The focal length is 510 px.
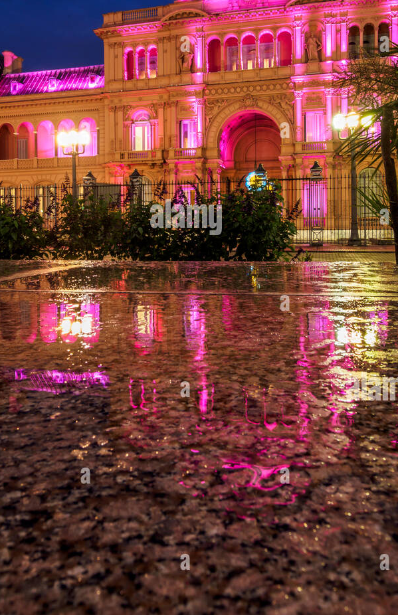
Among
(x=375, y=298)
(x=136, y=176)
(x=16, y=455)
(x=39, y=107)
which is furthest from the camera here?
(x=39, y=107)

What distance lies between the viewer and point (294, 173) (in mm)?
24713

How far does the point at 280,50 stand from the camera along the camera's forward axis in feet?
80.2

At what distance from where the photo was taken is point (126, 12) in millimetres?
25865

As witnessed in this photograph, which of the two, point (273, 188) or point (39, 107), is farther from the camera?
point (39, 107)

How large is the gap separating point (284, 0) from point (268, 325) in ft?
88.5

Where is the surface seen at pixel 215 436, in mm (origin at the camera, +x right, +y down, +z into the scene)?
(23, 179, 751)

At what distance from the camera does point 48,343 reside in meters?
1.38

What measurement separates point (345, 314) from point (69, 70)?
32.2 m

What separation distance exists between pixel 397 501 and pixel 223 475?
189 mm

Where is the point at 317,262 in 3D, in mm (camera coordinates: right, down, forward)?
(1032, -398, 4488)

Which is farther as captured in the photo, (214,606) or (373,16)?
(373,16)

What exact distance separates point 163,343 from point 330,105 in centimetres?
2460

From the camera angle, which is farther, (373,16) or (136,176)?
(373,16)

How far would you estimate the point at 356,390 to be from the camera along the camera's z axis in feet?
3.15

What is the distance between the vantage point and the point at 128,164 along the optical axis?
2614 centimetres

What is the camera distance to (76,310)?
76.9 inches

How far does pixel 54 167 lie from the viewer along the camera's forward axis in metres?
28.4

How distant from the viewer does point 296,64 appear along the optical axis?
77.1 ft

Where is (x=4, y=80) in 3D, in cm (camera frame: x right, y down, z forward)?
(-1203, -1407, 3008)

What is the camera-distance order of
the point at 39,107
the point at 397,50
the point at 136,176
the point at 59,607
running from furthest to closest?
the point at 39,107 → the point at 136,176 → the point at 397,50 → the point at 59,607

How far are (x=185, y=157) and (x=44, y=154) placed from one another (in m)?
9.53

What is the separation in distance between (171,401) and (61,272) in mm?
2879
